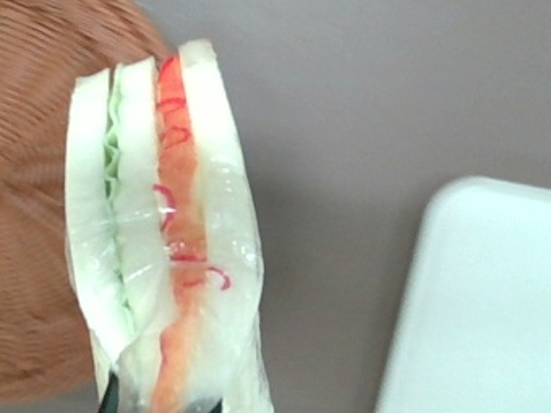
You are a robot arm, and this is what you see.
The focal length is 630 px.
how far the sandwich at <164, 238> from the spot at <302, 256>
(Unit: centimetres) 29.2 centimeters
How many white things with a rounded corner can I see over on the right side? Just one
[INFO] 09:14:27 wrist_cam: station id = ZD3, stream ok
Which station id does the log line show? The log line shows station id ZD3.
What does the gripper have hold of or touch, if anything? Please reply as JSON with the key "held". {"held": "sandwich"}
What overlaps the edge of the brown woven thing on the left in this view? A wrapped sandwich
